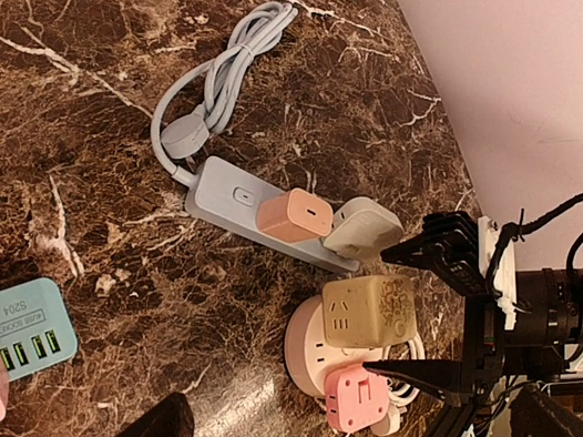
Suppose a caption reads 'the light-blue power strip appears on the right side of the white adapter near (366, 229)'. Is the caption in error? yes
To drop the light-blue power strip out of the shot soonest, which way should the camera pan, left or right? right
